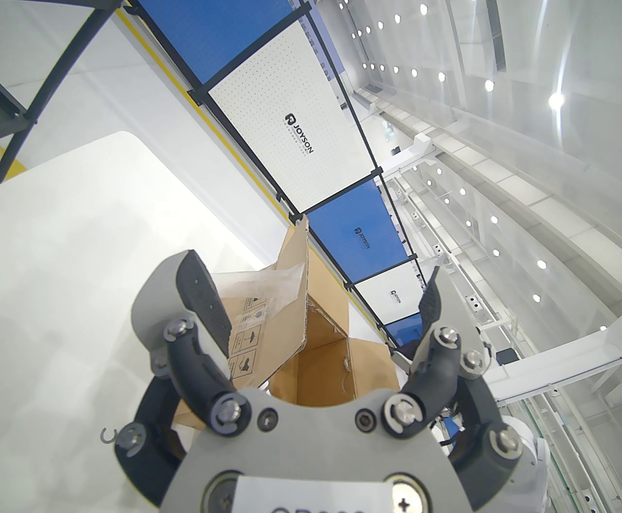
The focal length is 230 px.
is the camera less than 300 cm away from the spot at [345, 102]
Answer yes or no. yes
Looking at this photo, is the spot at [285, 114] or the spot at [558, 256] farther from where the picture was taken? That's the spot at [558, 256].
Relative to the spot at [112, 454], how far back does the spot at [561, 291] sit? The gap is 411 cm.
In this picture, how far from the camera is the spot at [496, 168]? Roughly 510 cm.
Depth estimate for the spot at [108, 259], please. The spot at [108, 259] sits about 33 cm away.
